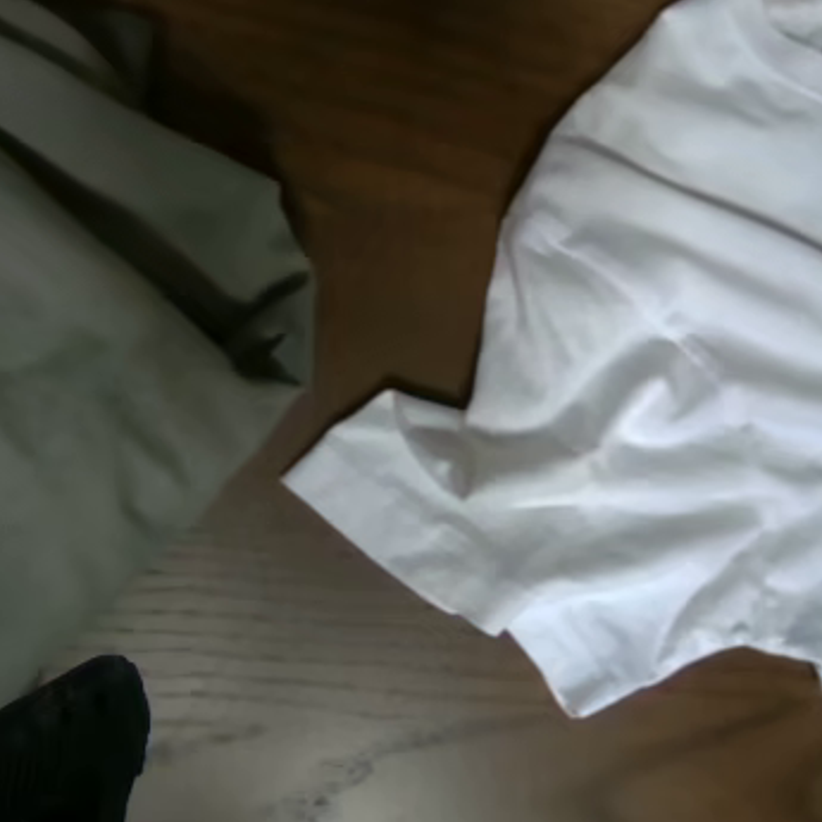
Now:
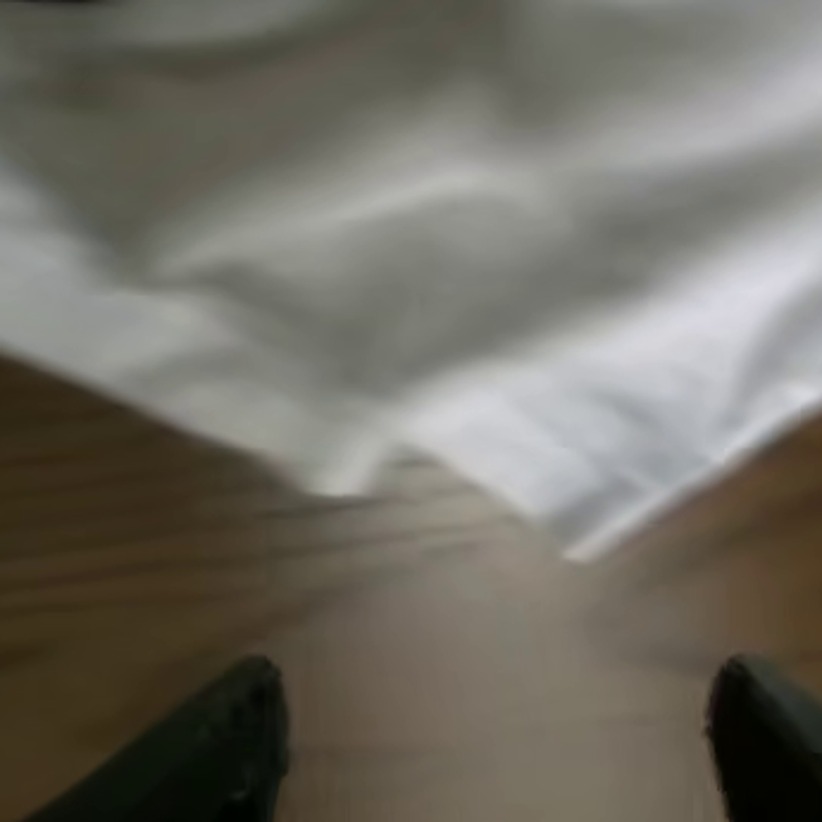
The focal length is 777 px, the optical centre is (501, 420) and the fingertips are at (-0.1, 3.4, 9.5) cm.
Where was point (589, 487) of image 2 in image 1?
[593, 675]
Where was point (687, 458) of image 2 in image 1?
[645, 670]
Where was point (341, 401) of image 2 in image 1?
[492, 593]
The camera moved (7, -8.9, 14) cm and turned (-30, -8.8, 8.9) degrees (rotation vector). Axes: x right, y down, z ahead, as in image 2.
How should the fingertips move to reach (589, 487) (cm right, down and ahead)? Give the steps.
Same point in image 1: (593, 675)
Lens distortion: small
Corrected for the turn = (593, 675) rotated by (30, 8.8, -8.9) degrees = (722, 232)
Disparity in y = 232 - 487 = -255 px
Pixels from centre = 232 - 420 = -188 px
Depth = (focal length * move down - pixels from centre * move ahead) / disparity = (777 * (-8.9) - (-188) * 14) / (-255) = (-6915.3 - (-2632)) / (-255) = -4283.3 / (-255) = 16.8 cm
Right of the camera = (x - centre x) * depth / focal length = (589 - 501) * 16.8 / 777 = 1.9 cm
Down from the camera = (y - centre y) * depth / focal length = (487 - 420) * 16.8 / 777 = 1.4 cm
From the fingertips = (right, down, depth) - fingertips = (1.9, 1.4, 16.8) - (-0.1, 3.4, 9.5) = (2.0, -2.0, 7.3) cm
Between the fingers? no
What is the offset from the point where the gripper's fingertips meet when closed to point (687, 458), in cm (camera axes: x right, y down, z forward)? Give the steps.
Same point in image 1: (645, 670)
Lens distortion: small
Corrected for the turn = (645, 670) rotated by (30, 8.8, -8.9) degrees = (777, 219)
Disparity in y = 219 - 458 = -239 px
Pixels from centre = 219 - 420 = -201 px
Depth = (focal length * move down - pixels from centre * move ahead) / disparity = (777 * (-8.9) - (-201) * 14) / (-239) = (-6915.3 - (-2814)) / (-239) = -4101.3 / (-239) = 17.2 cm
Right of the camera = (x - centre x) * depth / focal length = (687 - 501) * 17.2 / 777 = 4.1 cm
Down from the camera = (y - centre y) * depth / focal length = (458 - 420) * 17.2 / 777 = 0.8 cm
From the fingertips = (right, down, depth) - fingertips = (4.1, 0.8, 17.2) - (-0.1, 3.4, 9.5) = (4.2, -2.6, 7.7) cm
Between the fingers? no
